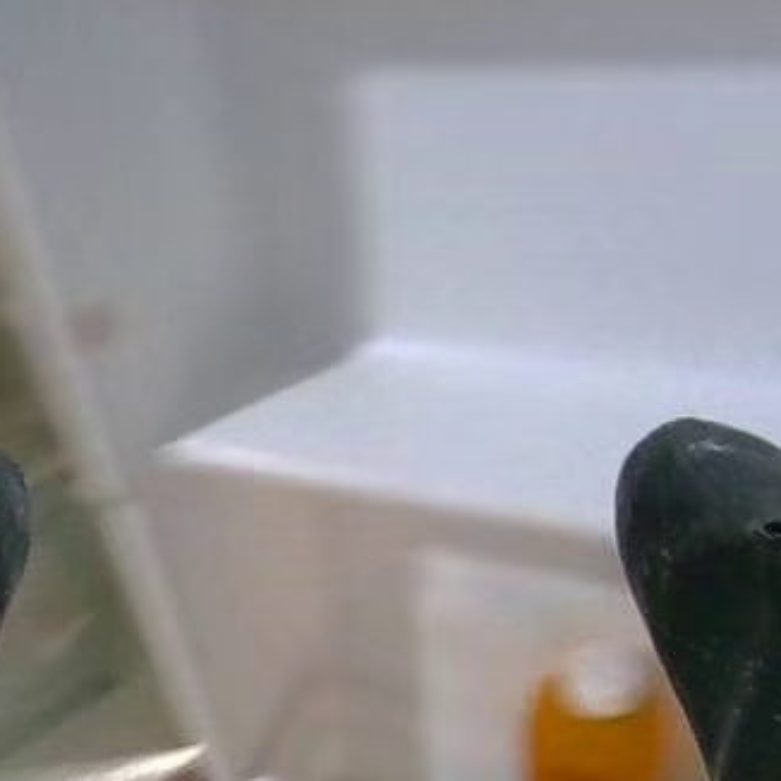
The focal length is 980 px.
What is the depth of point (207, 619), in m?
0.430
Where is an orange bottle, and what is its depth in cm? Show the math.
Location: (597, 734)
Edge pixels: (527, 761), (664, 765)
Size in the image = sqrt((664 - 527)^2 + (765 - 761)^2) = 137 px
Real size ≈ 5.7 cm
Distance = focal length * real size / size in the image = 980 * 5.7 / 137 = 40.8 cm
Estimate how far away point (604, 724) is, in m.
0.404
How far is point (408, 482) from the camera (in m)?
0.329
